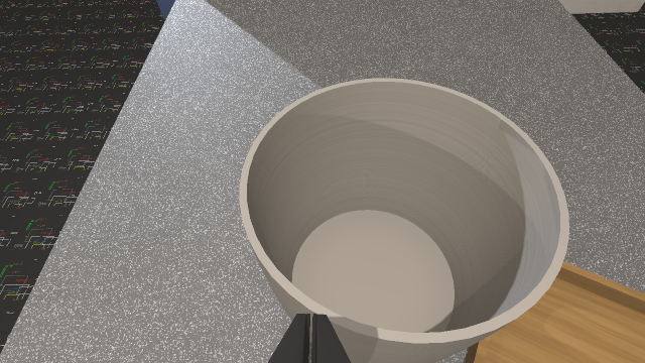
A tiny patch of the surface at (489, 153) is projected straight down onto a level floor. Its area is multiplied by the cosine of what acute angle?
88 degrees

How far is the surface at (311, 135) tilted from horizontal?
88 degrees

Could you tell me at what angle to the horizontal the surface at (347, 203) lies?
82 degrees

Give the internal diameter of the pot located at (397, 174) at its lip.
17.8 cm

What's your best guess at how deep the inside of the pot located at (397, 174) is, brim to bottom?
15.9 cm

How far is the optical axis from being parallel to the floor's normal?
37 degrees

